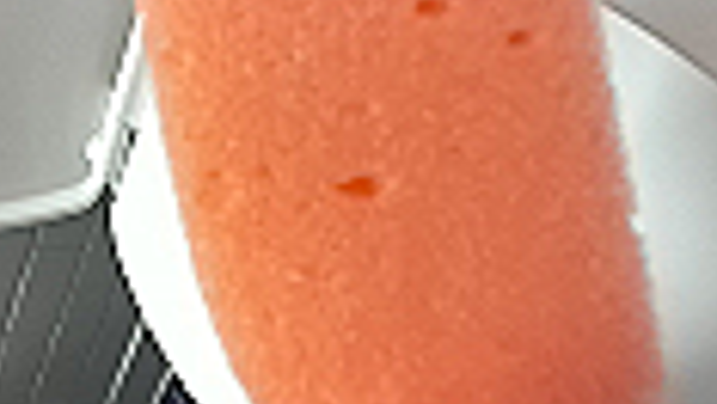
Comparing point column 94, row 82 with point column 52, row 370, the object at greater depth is point column 52, row 370.
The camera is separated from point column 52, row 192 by 392 mm.
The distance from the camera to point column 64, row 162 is 393 mm.
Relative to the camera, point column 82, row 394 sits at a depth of 951 mm.
